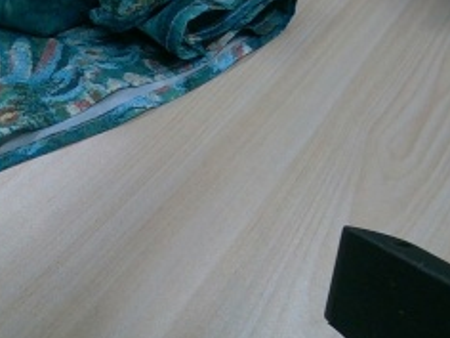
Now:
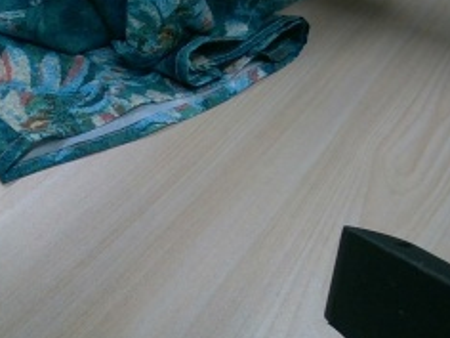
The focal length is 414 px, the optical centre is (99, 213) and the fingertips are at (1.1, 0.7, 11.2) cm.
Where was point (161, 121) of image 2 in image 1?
[140, 105]
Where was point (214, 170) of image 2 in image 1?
[196, 159]
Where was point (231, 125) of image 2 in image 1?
[214, 109]
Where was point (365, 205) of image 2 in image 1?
[356, 193]
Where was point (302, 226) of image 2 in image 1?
[288, 219]
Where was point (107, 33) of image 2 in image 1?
[80, 6]
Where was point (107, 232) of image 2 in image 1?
[80, 232]
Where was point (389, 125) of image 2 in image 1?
[384, 104]
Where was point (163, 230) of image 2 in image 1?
[139, 228]
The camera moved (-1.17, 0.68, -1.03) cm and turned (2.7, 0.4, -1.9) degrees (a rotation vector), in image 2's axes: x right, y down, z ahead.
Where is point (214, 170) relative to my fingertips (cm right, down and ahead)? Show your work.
In image 1: (196, 159)
Lens distortion: small
Corrected for the turn = (196, 159) rotated by (-2.7, -0.4, 1.9) degrees = (194, 182)
Parallax in x = 194 - 214 = -20 px
Pixels from centre = 194 - 99 = 95 px
Depth = (focal length * move right - pixels from centre * move ahead) / parallax = (414 * (-1.17) - 95 * (-1.03)) / (-20) = (-484.38 - (-97.85)) / (-20) = -386.53 / (-20) = 19.3 cm
Right of the camera = (x - centre x) * depth / focal length = (214 - 99) * 19.3 / 414 = 5.4 cm
Down from the camera = (y - centre y) * depth / focal length = (170 - 213) * 19.3 / 414 = -2.0 cm
Offset = (right, down, depth) - fingertips = (5.4, -2.0, 19.3) - (1.1, 0.7, 11.2) = (4.3, -2.7, 8.1) cm
Between the fingers? no
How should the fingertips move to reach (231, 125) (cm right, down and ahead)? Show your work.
In image 1: (214, 109)
Lens distortion: small
Corrected for the turn = (214, 109) rotated by (-2.7, -0.4, 1.9) degrees = (213, 133)
Parallax in x = 213 - 231 = -18 px
Pixels from centre = 213 - 99 = 114 px
Depth = (focal length * move right - pixels from centre * move ahead) / parallax = (414 * (-1.17) - 114 * (-1.03)) / (-18) = (-484.38 - (-117.42)) / (-18) = -366.96 / (-18) = 20.4 cm
Right of the camera = (x - centre x) * depth / focal length = (231 - 99) * 20.4 / 414 = 6.5 cm
Down from the camera = (y - centre y) * depth / focal length = (125 - 213) * 20.4 / 414 = -4.3 cm
Offset = (right, down, depth) - fingertips = (6.5, -4.3, 20.4) - (1.1, 0.7, 11.2) = (5.4, -5.0, 9.2) cm
Between the fingers? no
